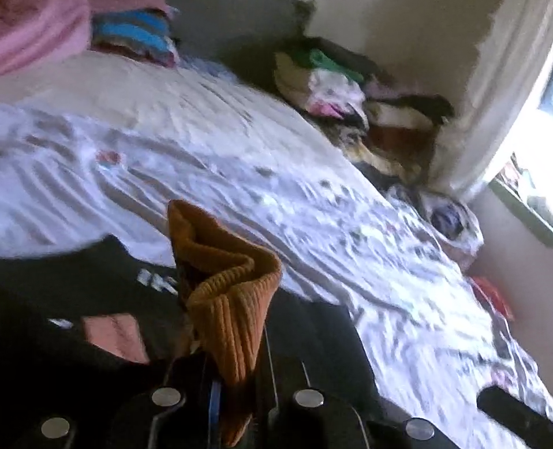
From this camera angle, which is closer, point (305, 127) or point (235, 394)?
point (235, 394)

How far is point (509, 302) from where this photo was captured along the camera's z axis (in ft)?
4.94

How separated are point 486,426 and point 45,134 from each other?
0.77 metres

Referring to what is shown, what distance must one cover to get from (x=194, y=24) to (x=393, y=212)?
1498 millimetres

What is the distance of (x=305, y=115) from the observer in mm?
1724

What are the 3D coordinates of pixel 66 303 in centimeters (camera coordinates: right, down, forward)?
(-16.1, 6.0, 23.6)

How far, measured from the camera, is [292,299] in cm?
38.5

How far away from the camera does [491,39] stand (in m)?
1.70

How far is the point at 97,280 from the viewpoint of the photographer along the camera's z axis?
10.73 inches

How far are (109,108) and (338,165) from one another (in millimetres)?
700

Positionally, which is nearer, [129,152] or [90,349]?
[90,349]

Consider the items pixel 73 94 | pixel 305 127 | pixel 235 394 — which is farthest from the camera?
pixel 305 127

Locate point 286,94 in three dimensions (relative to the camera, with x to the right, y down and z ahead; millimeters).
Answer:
(62, -697, 1823)

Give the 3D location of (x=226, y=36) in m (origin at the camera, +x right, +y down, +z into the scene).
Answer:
(-0.250, -1.045, 1.767)

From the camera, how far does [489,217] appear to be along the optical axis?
1.73m

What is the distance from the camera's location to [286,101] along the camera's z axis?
5.931ft

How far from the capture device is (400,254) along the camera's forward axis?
2.231 feet

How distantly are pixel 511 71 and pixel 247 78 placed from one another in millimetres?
1520

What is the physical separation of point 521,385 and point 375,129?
153.9 cm

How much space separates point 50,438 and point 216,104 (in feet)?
3.94

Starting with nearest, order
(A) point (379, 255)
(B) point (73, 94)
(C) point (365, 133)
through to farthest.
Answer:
(A) point (379, 255) → (B) point (73, 94) → (C) point (365, 133)

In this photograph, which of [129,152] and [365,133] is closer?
[129,152]

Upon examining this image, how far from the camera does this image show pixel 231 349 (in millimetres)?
96
